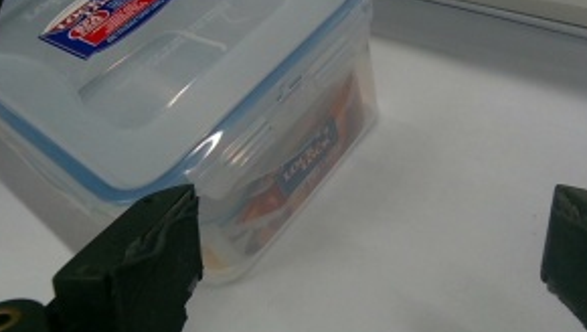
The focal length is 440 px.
Point to the container, then give the depth in inches.
(158, 71), 6.1 inches
Which is nearer to the camera, would you say: point (492, 100) or point (185, 114)?
Point (185, 114).
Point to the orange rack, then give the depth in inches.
The camera can't see the orange rack from here.
